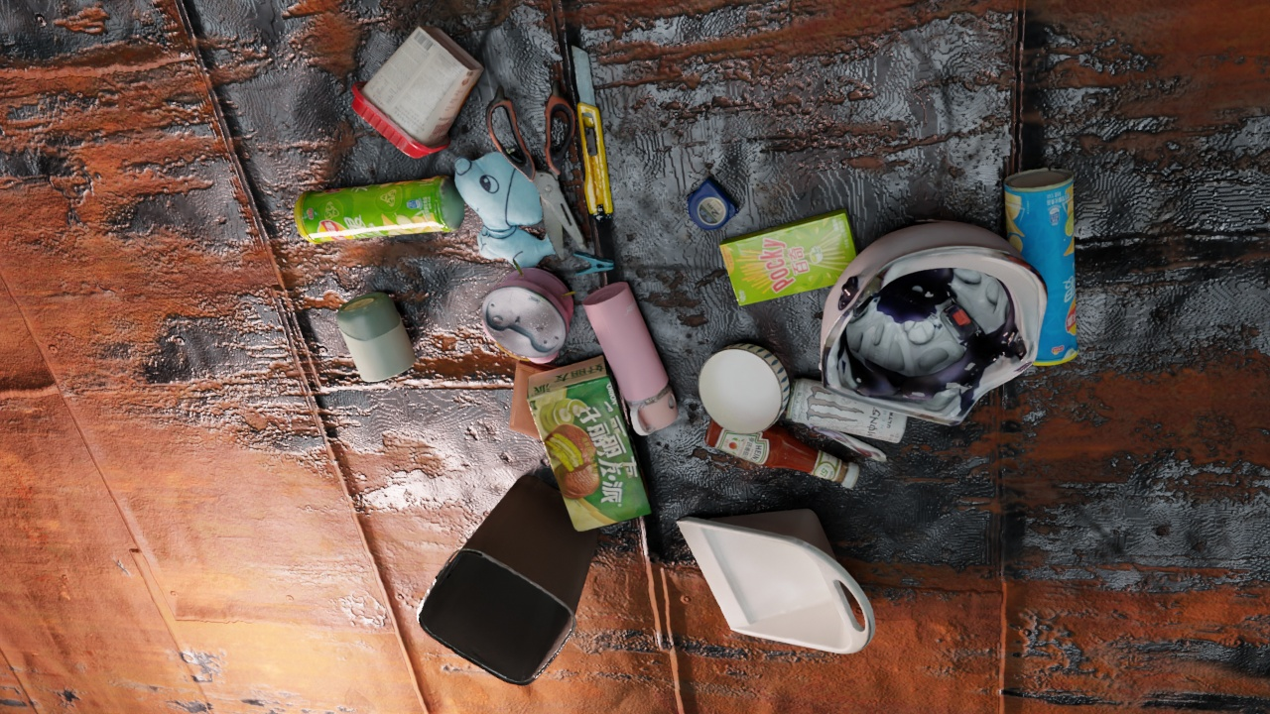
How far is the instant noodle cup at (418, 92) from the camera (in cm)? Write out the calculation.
Edge pixels: (459, 45), (381, 134)
True span parallel to the image plane ≈ 14.1 cm
Span in the image = √((459 - 381)² + (134 - 45)²) = 118 px
Focal length ≈ 910 px
Distance = focal length · true span / span in the image = 910 · 14.1 / 118 = 108.7 cm
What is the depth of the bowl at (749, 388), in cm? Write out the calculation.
Edge pixels: (698, 386), (790, 386)
True span parallel to the image plane ≈ 11.8 cm
Span in the image = 790 - 698 = 92 px
Distance = focal length · true span / span in the image = 910 · 11.8 / 92 = 116.7 cm
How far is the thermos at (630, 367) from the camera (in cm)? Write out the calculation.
Edge pixels: (604, 286), (662, 429)
True span parallel to the image plane ≈ 20.2 cm
Span in the image = √((662 - 604)² + (429 - 286)²) = 154 px
Distance = focal length · true span / span in the image = 910 · 20.2 / 154 = 119.4 cm
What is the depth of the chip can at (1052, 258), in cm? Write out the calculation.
Edge pixels: (1039, 168), (1045, 365)
True span parallel to the image plane ≈ 22.0 cm
Span in the image = √((1045 - 1039)² + (365 - 168)²) = 197 px
Distance = focal length · true span / span in the image = 910 · 22.0 / 197 = 101.6 cm
